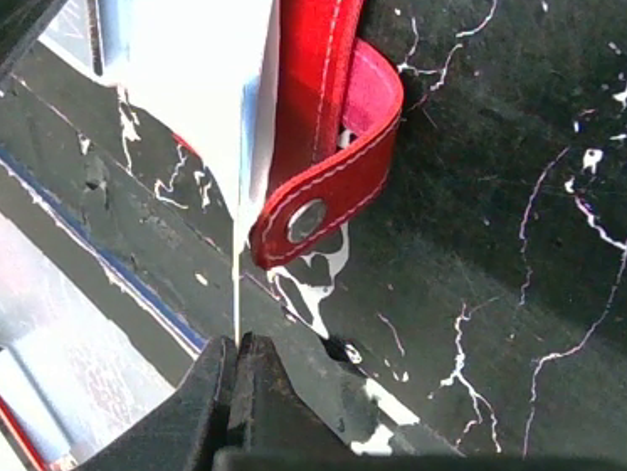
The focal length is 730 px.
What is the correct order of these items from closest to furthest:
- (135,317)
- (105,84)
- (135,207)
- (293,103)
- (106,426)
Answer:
1. (293,103)
2. (105,84)
3. (135,207)
4. (135,317)
5. (106,426)

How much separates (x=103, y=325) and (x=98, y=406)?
0.142 metres

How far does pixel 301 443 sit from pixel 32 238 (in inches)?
13.90

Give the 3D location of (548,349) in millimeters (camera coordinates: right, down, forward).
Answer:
(50, 24, 157)

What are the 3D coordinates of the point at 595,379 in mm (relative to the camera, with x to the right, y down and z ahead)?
(58, 30, 151)

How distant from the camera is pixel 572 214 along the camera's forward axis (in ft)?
0.447

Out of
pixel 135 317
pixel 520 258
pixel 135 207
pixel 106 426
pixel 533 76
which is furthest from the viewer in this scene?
pixel 106 426

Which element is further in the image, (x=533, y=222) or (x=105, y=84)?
(x=105, y=84)

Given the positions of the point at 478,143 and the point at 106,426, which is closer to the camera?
the point at 478,143

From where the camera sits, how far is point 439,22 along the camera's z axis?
0.137 metres

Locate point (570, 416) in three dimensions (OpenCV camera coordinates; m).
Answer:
(0.057, 0.040, 0.162)

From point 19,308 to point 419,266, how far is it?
0.438m

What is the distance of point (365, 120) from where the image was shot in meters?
0.161

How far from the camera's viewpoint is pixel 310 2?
154 mm

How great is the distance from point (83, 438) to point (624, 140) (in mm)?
589

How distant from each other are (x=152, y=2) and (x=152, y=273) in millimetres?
138

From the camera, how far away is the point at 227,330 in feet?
0.910

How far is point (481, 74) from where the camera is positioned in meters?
0.136

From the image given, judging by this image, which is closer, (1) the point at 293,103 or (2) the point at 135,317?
(1) the point at 293,103

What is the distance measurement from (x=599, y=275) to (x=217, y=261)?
0.469 feet

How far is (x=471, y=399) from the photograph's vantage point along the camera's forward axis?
185 millimetres

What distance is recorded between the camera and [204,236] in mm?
250

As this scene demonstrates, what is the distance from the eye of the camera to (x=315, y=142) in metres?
0.174
